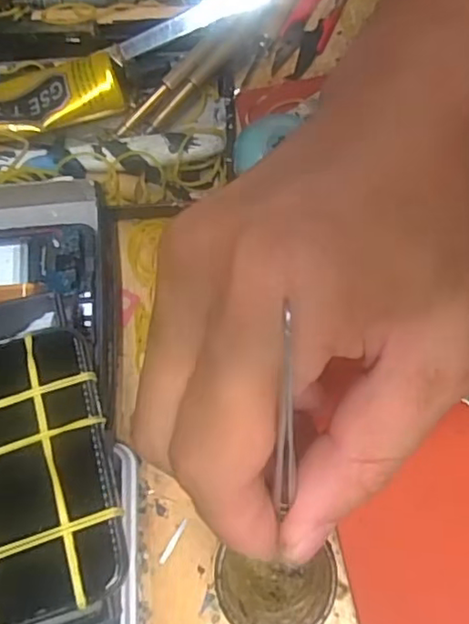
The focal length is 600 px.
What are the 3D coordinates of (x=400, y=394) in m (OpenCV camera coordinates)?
(0.040, 0.019, 0.150)

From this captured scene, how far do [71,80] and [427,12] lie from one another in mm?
171

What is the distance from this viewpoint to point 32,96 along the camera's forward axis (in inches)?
11.09

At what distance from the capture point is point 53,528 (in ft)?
0.557

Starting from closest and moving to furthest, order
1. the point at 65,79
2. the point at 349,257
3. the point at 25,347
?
the point at 349,257 → the point at 25,347 → the point at 65,79

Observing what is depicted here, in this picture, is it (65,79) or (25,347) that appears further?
(65,79)

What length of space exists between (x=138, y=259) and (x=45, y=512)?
13.3cm

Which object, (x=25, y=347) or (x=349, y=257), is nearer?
(x=349, y=257)

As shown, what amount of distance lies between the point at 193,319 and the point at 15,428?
0.073 metres

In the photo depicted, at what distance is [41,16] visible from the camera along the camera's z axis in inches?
11.85

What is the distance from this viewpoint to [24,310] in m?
0.202

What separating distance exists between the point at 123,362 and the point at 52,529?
0.342 feet

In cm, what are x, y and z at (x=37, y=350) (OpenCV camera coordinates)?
(-6.0, 1.0, 18.7)

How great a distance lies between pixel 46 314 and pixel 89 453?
0.164 feet

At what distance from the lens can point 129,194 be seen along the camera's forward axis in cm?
27.5

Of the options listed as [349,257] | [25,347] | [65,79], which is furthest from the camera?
[65,79]

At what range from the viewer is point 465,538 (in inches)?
9.20

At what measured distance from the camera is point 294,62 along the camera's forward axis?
30.3 centimetres

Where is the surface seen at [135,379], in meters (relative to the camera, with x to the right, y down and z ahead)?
(-0.043, 0.026, 0.264)

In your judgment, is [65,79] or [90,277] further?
[65,79]

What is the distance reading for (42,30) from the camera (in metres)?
0.293

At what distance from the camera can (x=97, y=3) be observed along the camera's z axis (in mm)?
303
